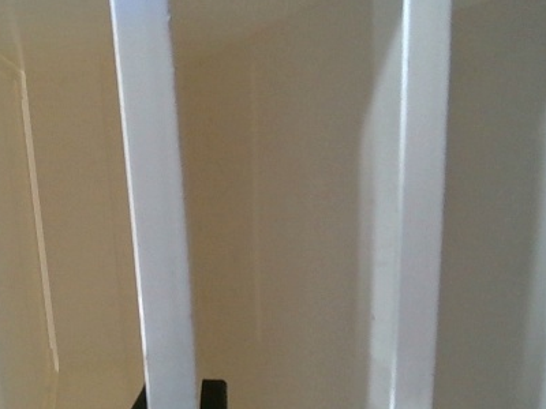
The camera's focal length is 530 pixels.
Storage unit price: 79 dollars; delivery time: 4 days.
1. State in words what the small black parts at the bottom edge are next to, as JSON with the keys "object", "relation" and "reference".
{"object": "small black parts", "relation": "next to", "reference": "lower end of the left whitish bar"}
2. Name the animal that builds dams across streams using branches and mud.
The beaver builds dams from branches and mud.
3. Tell me if the point located at (159, 239) is beyond 5 cm from the camera. Return a boolean.
true
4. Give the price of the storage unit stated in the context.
The storage unit costs 79 dollars.
5. Looking at this photo, what's the depth of pixel (223, 408) (cm)?
13.8
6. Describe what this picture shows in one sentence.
A close-up view of pale, smooth recessed compartments separated by two whitish upright bars, with small black parts peeking in at the bottom edge.
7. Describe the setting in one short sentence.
The view is filled by smooth, off-white to beige surfaces that look like the inside of a piece of furniture or an appliance.
